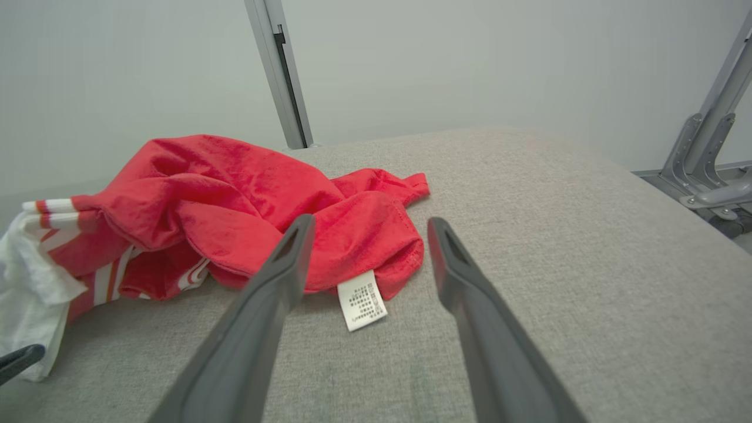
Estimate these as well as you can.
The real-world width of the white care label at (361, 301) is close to 2.5cm.
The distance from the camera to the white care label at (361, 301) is 17.6cm.
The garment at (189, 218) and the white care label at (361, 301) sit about 11.3cm from each other.
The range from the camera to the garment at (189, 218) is 16.6cm.
